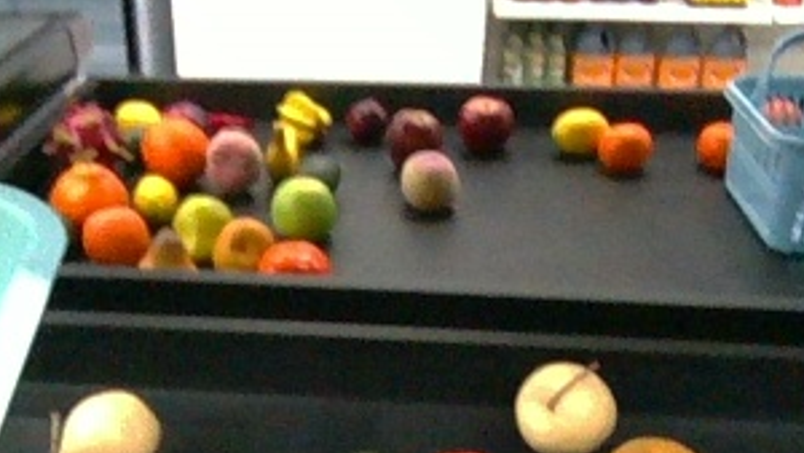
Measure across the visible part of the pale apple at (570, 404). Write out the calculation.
Actual size ≈ 8.8 cm
Opposite edges: (529, 446), (599, 376)
Size in pixels = √((599 - 529)² + (446 - 376)²) = 99 px
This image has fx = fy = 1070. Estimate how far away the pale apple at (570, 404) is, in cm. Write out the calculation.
Depth = focal length · actual size / size in pixels = 1070 · 8.8 / 99 = 95.1 cm
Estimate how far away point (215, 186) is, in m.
1.501
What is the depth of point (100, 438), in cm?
88.8
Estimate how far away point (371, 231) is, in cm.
142.9
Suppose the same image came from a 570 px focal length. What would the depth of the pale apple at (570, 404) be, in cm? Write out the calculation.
Depth = focal length · actual size / size in pixels = 570 · 8.8 / 99 = 50.7 cm
